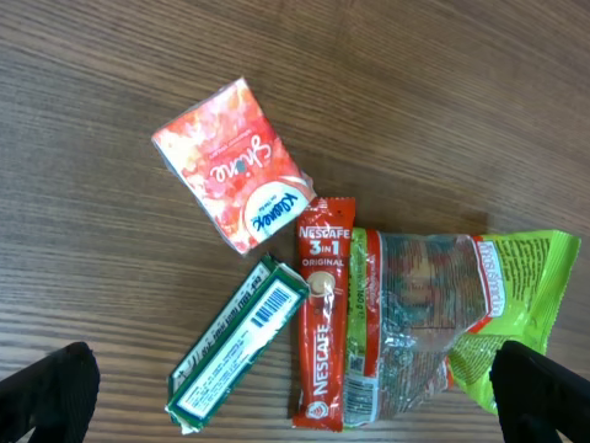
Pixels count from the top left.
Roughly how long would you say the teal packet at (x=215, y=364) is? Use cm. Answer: Approximately 9.9 cm.
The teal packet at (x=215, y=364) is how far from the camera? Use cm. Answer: Somewhere near 20.7 cm.
